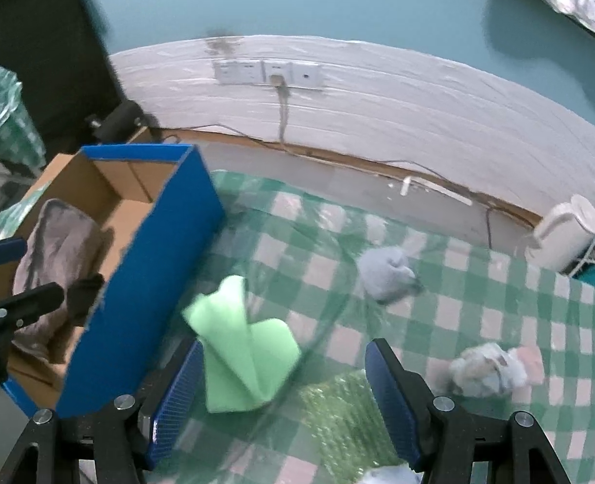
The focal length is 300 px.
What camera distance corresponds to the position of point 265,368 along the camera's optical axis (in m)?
0.258

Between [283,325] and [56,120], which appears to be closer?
[283,325]

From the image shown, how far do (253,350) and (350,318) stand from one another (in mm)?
101

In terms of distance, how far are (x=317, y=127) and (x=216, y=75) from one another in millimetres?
361

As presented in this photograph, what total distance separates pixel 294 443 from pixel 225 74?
94.0 centimetres

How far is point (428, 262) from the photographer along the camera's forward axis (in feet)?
1.035

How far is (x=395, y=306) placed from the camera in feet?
0.982

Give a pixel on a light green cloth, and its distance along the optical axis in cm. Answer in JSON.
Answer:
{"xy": [243, 342], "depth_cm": 26.6}

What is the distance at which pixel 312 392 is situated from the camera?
0.819 ft

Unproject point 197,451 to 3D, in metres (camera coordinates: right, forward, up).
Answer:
(-0.090, 0.213, -0.189)

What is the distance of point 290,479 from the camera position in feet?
0.678

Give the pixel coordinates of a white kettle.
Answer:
(564, 235)

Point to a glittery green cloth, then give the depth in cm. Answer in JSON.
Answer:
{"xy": [347, 425], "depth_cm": 23.0}

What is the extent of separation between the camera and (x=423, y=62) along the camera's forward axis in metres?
0.578

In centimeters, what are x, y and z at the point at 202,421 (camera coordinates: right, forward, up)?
(-8.6, 22.9, -16.2)

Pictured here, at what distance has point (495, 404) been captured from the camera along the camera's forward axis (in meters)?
0.234

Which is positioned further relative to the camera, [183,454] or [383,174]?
[383,174]

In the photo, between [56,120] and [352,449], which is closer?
[352,449]

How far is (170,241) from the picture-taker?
275 mm

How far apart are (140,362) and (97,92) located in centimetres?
111.7
